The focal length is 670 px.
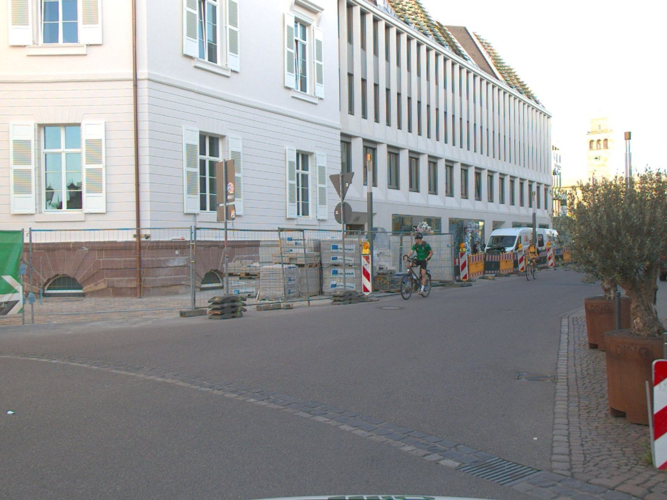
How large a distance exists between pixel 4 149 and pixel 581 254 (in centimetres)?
1974

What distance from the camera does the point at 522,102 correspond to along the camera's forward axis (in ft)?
184

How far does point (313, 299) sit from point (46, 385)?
1059 cm

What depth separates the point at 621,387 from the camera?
6347 millimetres

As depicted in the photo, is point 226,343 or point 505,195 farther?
point 505,195

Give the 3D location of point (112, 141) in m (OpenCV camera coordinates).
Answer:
(-6.93, -3.23, 21.21)

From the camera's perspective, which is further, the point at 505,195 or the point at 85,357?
the point at 505,195

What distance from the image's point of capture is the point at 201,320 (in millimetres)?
14201

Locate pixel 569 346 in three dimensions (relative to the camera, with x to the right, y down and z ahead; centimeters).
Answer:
(385, 149, 1092)

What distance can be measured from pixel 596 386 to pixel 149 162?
16.4m

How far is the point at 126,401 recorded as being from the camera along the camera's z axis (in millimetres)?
6861

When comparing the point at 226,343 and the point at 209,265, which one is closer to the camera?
the point at 226,343

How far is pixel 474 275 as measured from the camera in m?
29.6

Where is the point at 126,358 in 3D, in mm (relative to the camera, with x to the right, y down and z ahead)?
(-2904, 1457, 9494)

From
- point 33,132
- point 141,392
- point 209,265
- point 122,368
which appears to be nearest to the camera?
point 141,392

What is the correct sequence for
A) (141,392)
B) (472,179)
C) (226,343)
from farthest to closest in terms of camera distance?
(472,179) > (226,343) > (141,392)

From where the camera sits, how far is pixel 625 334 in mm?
6457

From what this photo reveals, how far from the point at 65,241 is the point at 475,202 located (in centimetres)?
3139

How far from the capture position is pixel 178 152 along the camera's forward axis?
22.1m

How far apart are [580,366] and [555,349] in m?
1.40

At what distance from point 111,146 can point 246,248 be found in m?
6.07

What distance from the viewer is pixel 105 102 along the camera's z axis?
21.2m

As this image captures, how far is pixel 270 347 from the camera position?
34.0ft
